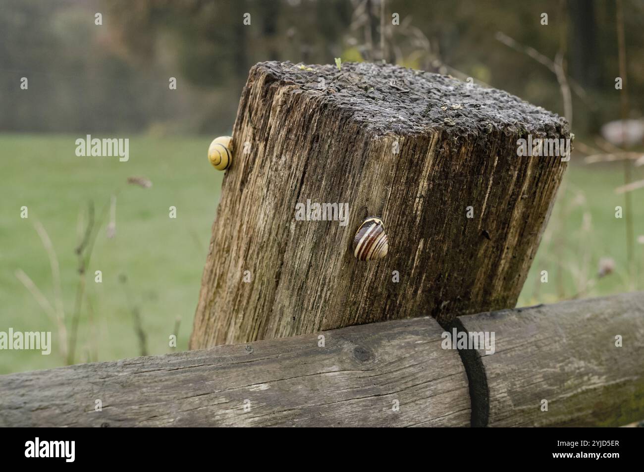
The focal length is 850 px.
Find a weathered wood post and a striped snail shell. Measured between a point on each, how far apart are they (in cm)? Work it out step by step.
Weathered wood post: at (386, 178), depth ≈ 37.2 cm
Striped snail shell: at (370, 240), depth ≈ 37.0 cm
Offset in the image plane ≈ 2.8 cm
Depth offset = 37.2 - 37.0 = 0.2 cm
Distance = sqrt(offset in the image plane^2 + depth offset^2) = sqrt(2.8^2 + 0.2^2) = 2.8 cm
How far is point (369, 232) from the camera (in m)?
0.370
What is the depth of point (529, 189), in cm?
41.6
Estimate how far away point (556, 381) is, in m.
0.427
